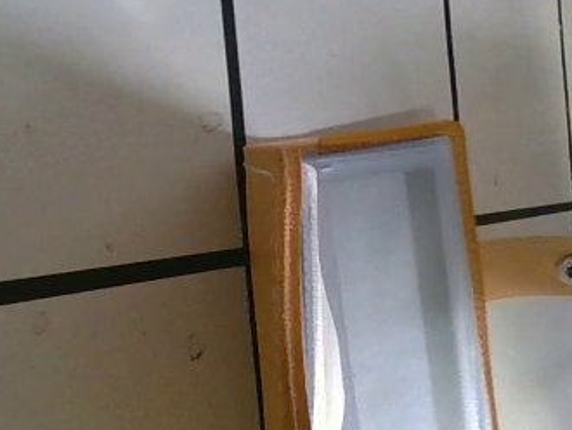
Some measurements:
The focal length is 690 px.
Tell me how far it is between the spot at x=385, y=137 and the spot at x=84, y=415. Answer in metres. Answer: 0.113 m
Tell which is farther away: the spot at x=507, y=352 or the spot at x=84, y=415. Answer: the spot at x=507, y=352
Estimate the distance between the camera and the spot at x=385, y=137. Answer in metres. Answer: 0.195 m
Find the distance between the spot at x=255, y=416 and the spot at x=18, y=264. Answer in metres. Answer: 0.066 m
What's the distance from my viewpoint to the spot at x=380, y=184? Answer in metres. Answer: 0.171 m
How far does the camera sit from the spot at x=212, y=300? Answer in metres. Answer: 0.146 m
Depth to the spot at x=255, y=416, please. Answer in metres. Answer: 0.153 m
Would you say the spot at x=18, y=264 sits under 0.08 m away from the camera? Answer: no
